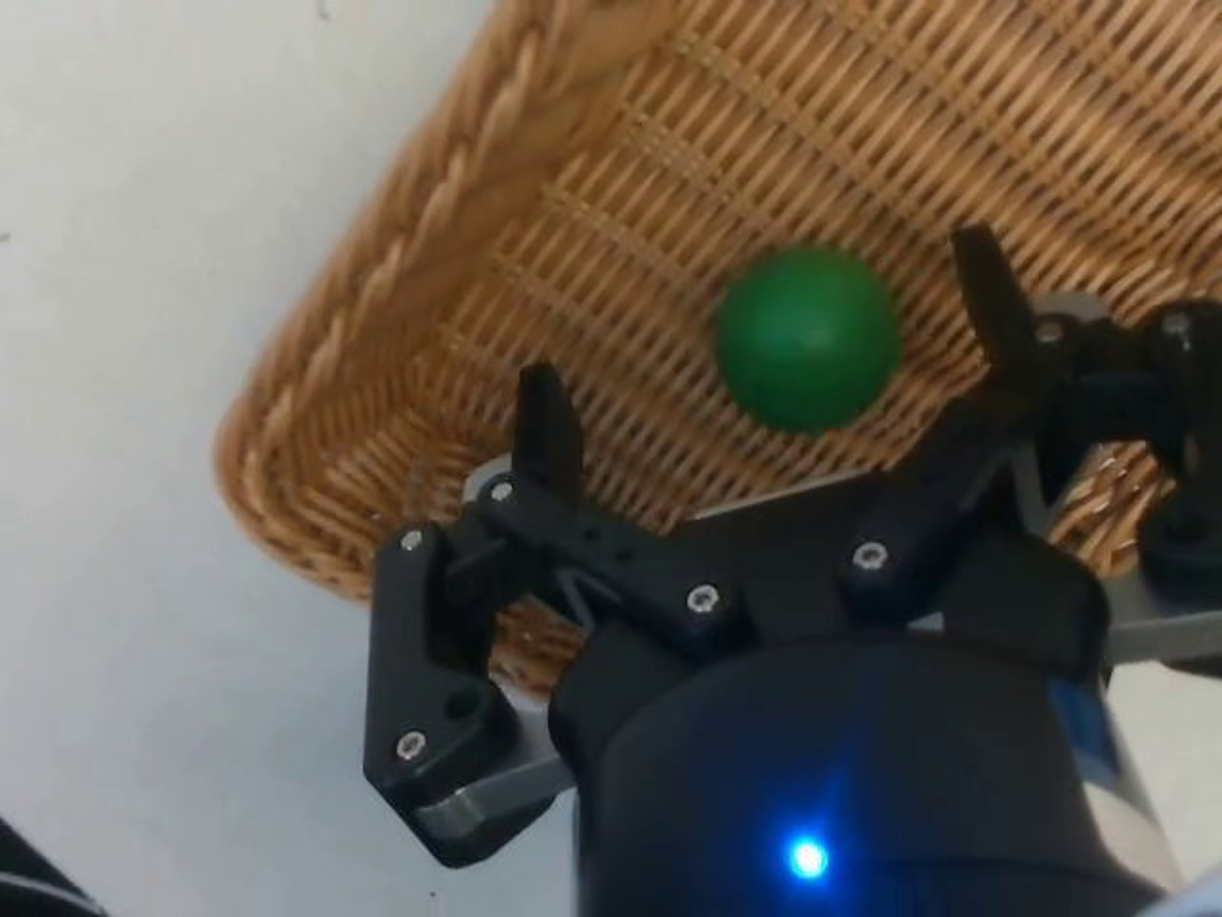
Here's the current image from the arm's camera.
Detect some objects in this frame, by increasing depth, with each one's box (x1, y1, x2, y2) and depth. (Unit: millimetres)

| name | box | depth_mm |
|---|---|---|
| green ball | [716, 248, 901, 434] | 264 |
| brown wicker basket | [218, 0, 1222, 600] | 284 |

